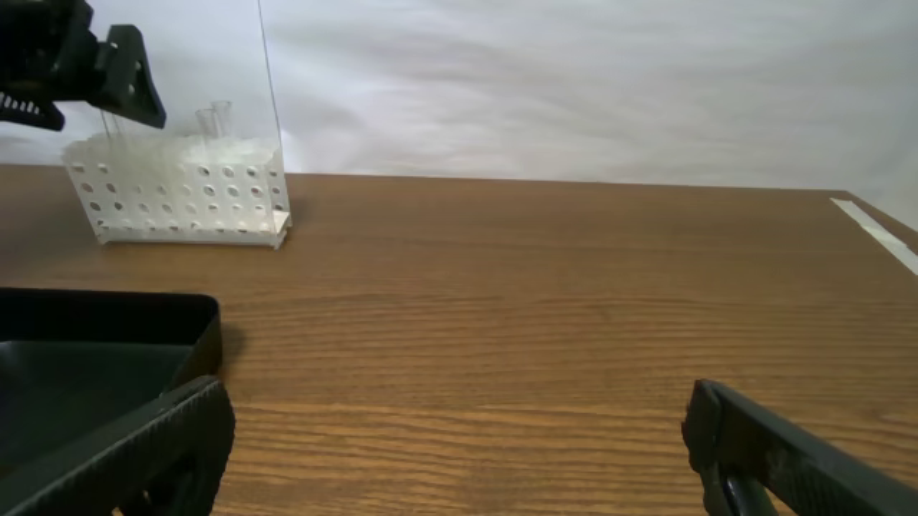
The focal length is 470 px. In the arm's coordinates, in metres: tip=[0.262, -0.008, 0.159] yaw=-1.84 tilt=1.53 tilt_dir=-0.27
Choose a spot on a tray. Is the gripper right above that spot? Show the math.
Tray: at (86, 360)
Going straight down, the gripper lands: below the picture
Offset right in the picture ≈ -0.258 m
Offset up in the picture ≈ 0.172 m
Picture right, in the arm's axes = (cos(yaw), sin(yaw)) = (cos(-1.84), sin(-1.84)) = (-0.266, -0.964)
Picture up, in the arm's axes = (-sin(yaw), cos(yaw)) = (0.964, -0.266)
Move = offset right * picture right + offset up * picture up = -0.258 * (-0.266, -0.964) + 0.172 * (0.964, -0.266) = (0.234, 0.203) m
Target = tip + move = (0.262, -0.008) + (0.234, 0.203) = (0.496, 0.195) m
Distance to move = sqrt(0.234^2 + 0.203^2) = 0.310 m
Lined up (within 0.02 m)? 0.310 >= 0.02, so no
